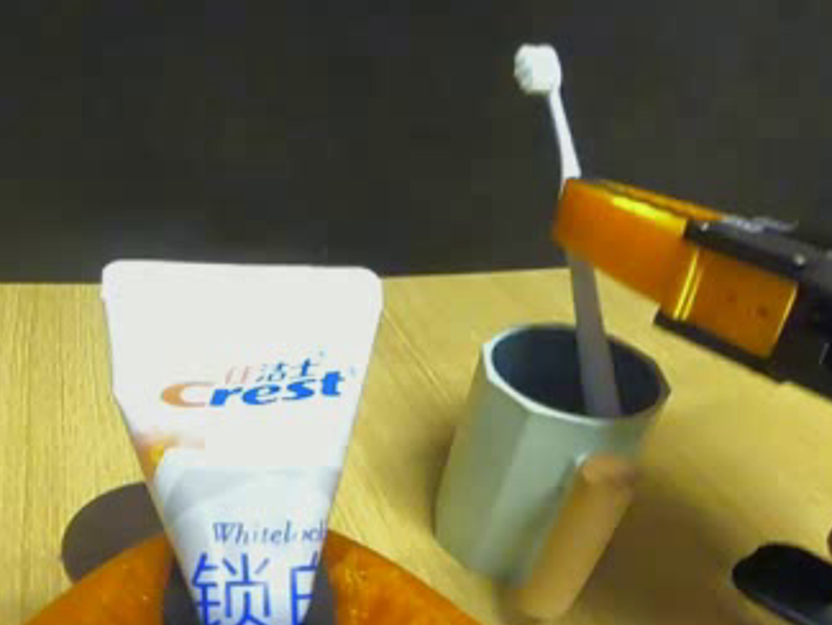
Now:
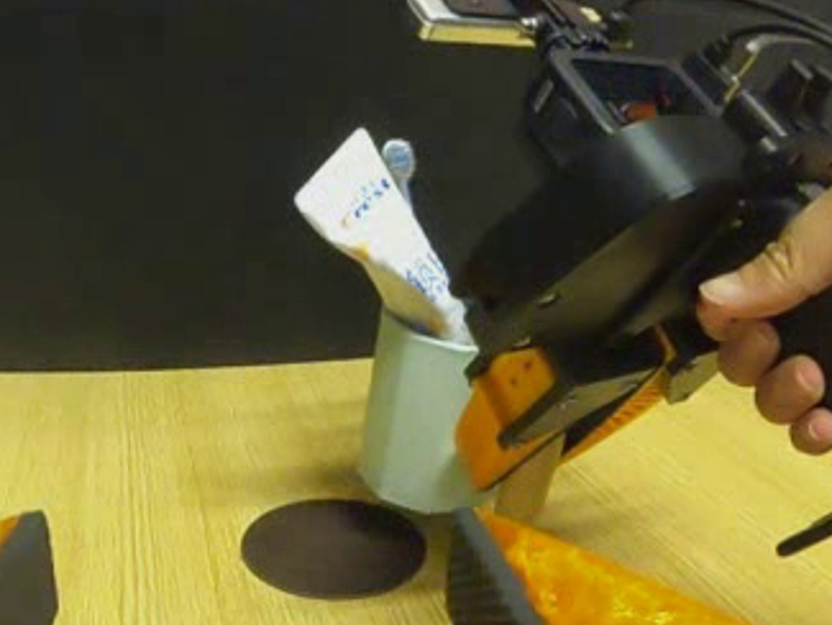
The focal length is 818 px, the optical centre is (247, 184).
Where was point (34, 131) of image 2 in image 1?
out of view
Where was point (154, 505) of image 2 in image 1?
out of view
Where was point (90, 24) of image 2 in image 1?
out of view
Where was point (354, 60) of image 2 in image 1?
out of view
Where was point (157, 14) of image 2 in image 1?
out of view
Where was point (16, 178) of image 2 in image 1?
out of view
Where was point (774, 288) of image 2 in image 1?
moved
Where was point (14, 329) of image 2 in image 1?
out of view
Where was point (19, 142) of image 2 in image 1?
out of view
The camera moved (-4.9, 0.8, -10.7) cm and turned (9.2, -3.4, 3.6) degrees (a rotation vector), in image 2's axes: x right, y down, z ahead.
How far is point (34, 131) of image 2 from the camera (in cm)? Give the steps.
Match in image 1: out of view, so can't triangulate
Estimated depth: about 53.0 cm
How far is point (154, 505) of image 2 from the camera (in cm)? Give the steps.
Match in image 1: out of view, so can't triangulate
Estimated depth: about 44.7 cm
